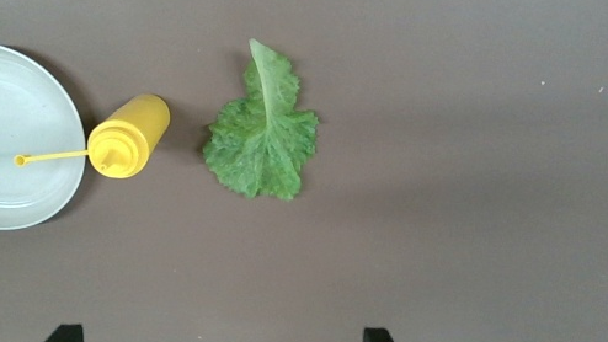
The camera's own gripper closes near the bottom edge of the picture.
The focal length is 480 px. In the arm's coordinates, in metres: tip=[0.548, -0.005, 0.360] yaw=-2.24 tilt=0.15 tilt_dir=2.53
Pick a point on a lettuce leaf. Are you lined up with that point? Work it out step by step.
Lettuce leaf: pixel (261, 133)
Where the gripper would land: (241, 136)
Error right in the picture ≈ 0.020 m
Error up in the picture ≈ 0.003 m
Picture right, in the arm's axes = (cos(yaw), sin(yaw)) = (cos(-2.24), sin(-2.24)) = (-0.620, -0.784)
Picture up, in the arm's axes = (-sin(yaw), cos(yaw)) = (0.784, -0.620)
Move = error right × picture right + error up × picture up = 0.020 × (-0.620, -0.784) + 0.003 × (0.784, -0.620) = (-0.010, -0.018) m
New position = tip + move = (0.548, -0.005) + (-0.010, -0.018) = (0.538, -0.023) m
Length of the move = √((-0.010)² + (-0.018)²) = 0.021 m
Lined up (within 0.02 m)? 0.021 ≥ 0.02, so no
